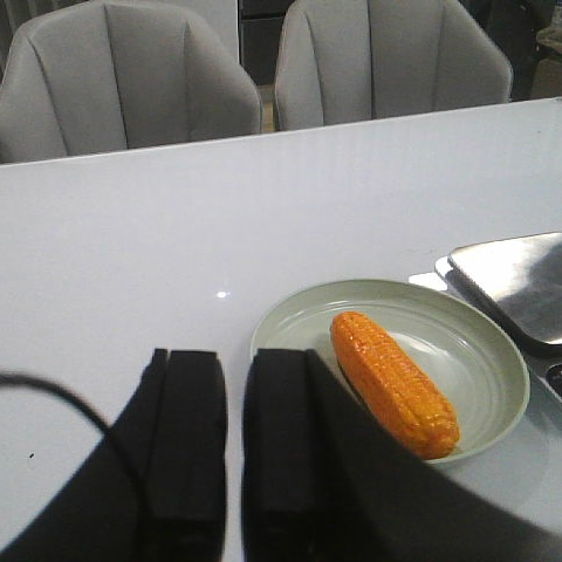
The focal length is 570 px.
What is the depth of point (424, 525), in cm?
6.4
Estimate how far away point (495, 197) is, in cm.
69.5
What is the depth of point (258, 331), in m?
0.462
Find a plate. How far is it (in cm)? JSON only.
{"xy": [474, 363], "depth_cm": 44.2}
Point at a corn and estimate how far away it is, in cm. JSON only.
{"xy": [402, 397], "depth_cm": 37.4}
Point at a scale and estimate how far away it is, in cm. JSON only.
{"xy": [540, 283], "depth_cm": 47.6}
